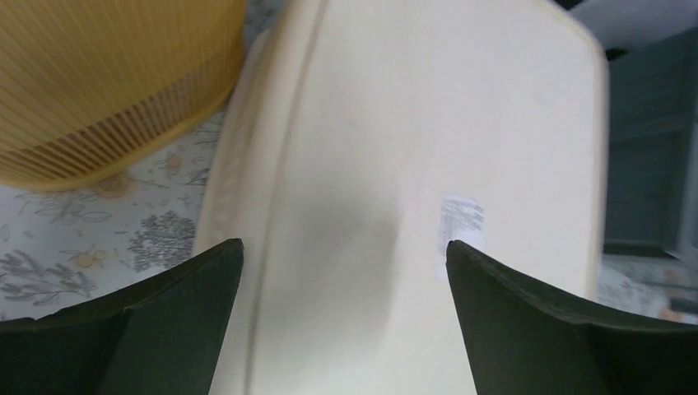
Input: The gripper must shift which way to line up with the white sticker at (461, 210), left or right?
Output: right
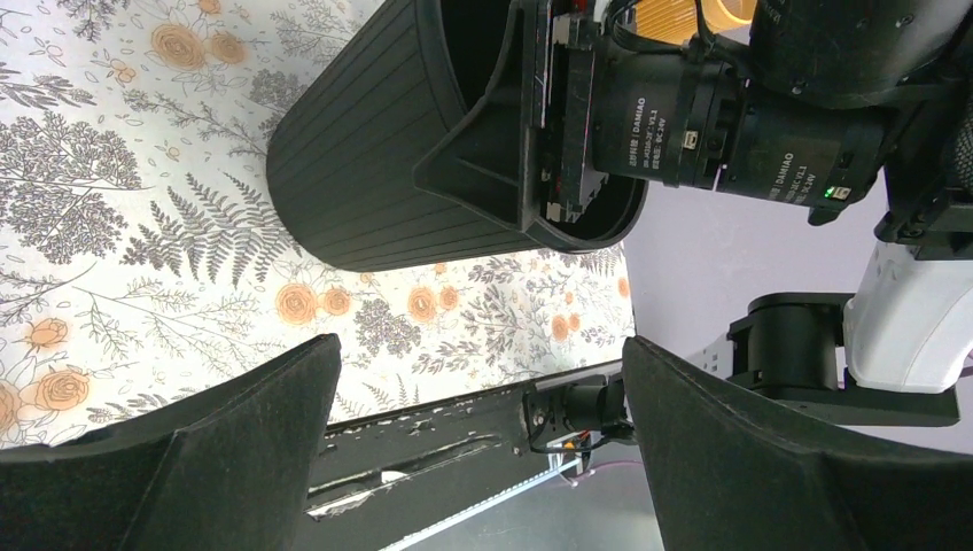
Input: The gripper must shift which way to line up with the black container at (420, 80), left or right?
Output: left
